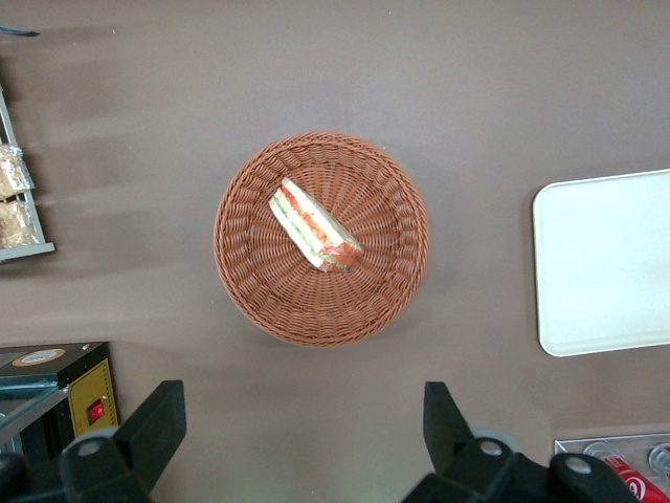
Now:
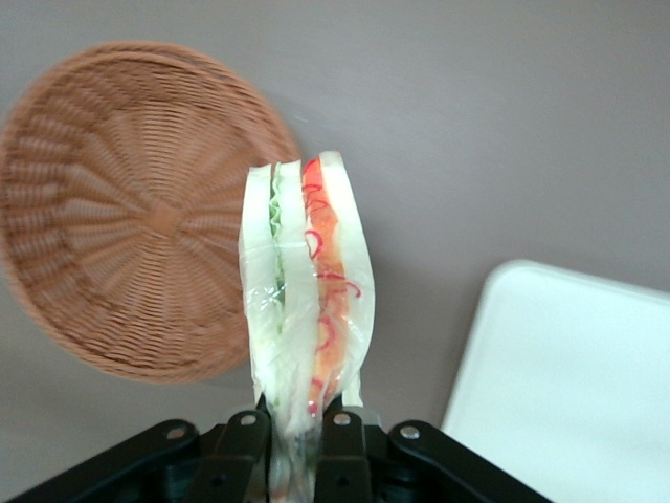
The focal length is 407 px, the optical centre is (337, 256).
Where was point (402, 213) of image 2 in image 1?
[465, 182]
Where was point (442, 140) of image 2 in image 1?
[474, 130]
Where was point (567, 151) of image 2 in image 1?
[551, 109]
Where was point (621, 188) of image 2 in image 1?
[591, 119]
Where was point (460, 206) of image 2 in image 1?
[499, 166]
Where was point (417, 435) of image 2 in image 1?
on the gripper
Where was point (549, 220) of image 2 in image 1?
[555, 154]
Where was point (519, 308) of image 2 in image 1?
[557, 214]
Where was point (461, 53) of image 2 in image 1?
[467, 75]
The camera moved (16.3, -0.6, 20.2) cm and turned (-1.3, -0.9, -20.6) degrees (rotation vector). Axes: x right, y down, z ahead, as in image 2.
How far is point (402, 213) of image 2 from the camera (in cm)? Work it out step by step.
In image 1: (465, 182)
Lens distortion: small
Corrected for the turn = (465, 182) rotated by (1.3, 0.9, 20.6) degrees = (492, 224)
Disparity in x = 492 - 402 = 90 px
Pixels from centre = 492 - 337 = 155 px
Depth = (focal length * move right - pixels from centre * move ahead) / disparity = (407 * 16.3 - 155 * 20.2) / 90 = (6634.1 - 3131) / 90 = 3503.1 / 90 = 38.9 cm
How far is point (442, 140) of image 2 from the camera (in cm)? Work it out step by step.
In image 1: (474, 130)
Lens distortion: small
Corrected for the turn = (474, 130) rotated by (1.3, 0.9, 20.6) degrees = (520, 177)
Disparity in x = 520 - 442 = 78 px
Pixels from centre = 520 - 337 = 183 px
Depth = (focal length * move right - pixels from centre * move ahead) / disparity = (407 * 16.3 - 183 * 20.2) / 78 = (6634.1 - 3696.6) / 78 = 2937.5 / 78 = 37.7 cm
